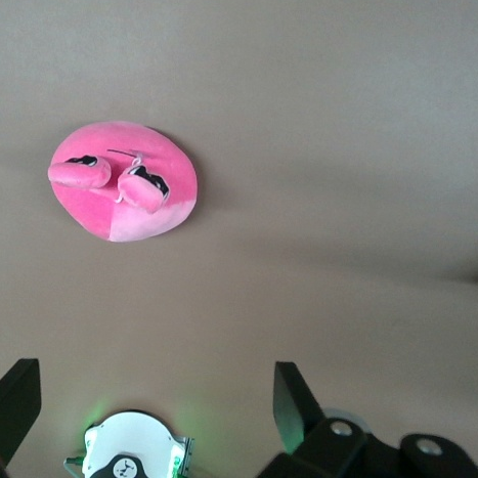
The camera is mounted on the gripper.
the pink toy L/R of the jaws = Left
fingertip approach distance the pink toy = 24.0 cm
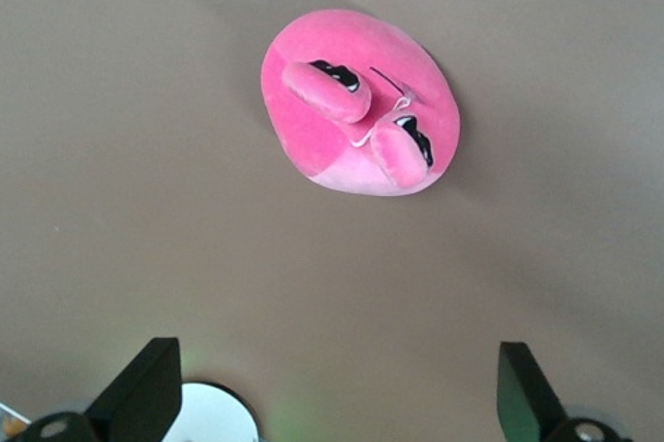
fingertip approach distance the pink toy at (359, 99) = 20.1 cm
